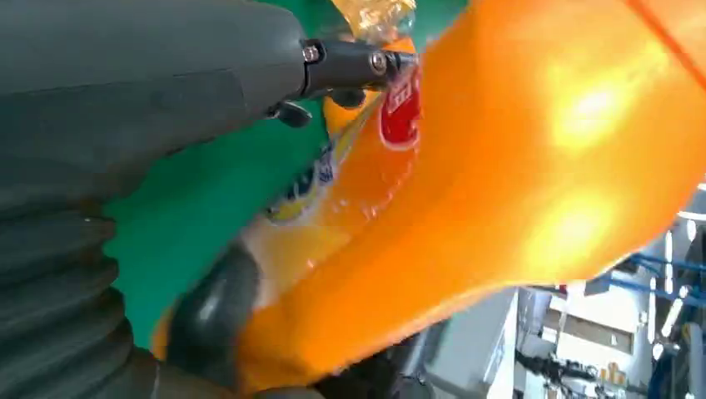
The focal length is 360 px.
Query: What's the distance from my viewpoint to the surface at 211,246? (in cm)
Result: The camera is 28.8 centimeters from the surface at 211,246.
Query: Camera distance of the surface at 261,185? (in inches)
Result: Its depth is about 12.5 inches.
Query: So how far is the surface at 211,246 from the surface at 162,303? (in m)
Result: About 0.054 meters, straight-line.
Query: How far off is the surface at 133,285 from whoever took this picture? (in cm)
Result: Looks like 24.5 centimeters.
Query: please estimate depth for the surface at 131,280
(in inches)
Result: Close to 9.6 inches.
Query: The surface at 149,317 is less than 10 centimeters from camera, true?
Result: No.
